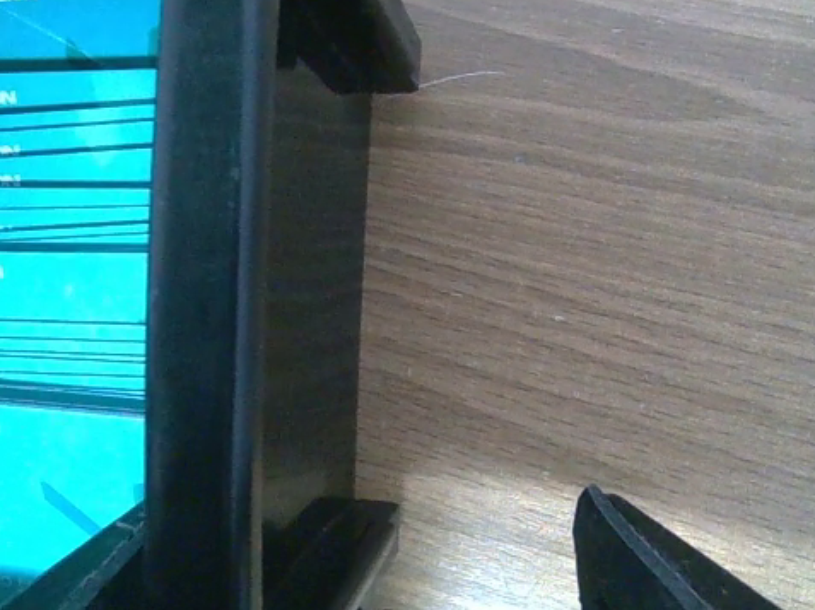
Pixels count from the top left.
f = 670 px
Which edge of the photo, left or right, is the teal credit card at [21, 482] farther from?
Right
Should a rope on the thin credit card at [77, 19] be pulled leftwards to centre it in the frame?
No
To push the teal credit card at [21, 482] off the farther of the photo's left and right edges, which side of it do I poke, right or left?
Left
